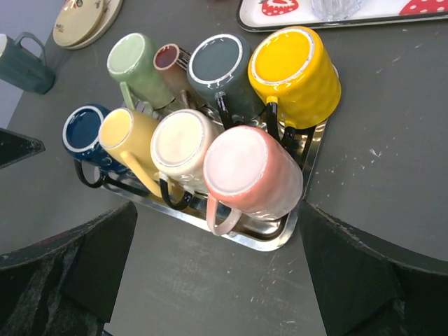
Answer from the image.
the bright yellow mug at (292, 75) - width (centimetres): 8.4
